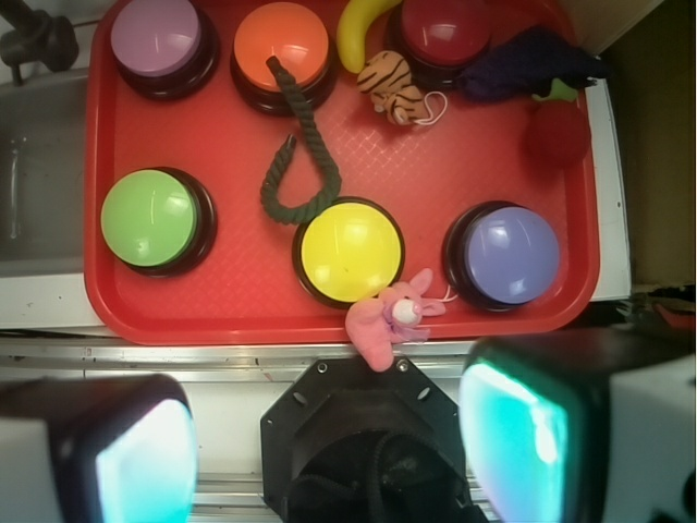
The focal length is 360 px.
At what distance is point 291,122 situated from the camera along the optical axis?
0.28m

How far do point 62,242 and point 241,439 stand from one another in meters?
0.21

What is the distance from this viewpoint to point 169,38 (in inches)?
10.18

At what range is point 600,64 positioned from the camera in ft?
0.89

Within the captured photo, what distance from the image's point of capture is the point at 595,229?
0.28 metres

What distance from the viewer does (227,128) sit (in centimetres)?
28.4

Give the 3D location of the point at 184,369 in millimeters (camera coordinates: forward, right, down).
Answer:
(277, -114, 81)

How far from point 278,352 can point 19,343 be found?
0.22 m

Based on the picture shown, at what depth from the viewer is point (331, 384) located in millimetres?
264

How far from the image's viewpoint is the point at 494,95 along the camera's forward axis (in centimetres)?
27.9

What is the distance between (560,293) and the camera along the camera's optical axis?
28.7 cm

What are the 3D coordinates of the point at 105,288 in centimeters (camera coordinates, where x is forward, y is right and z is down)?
(27.3, -17.6, 1.7)

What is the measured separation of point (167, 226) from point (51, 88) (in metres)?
0.18

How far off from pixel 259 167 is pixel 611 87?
31.9 cm

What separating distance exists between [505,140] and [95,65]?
13.46 inches

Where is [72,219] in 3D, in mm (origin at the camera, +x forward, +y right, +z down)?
(282, -211, -38)

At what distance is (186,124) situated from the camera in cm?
28.3

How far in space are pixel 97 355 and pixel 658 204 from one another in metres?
0.48
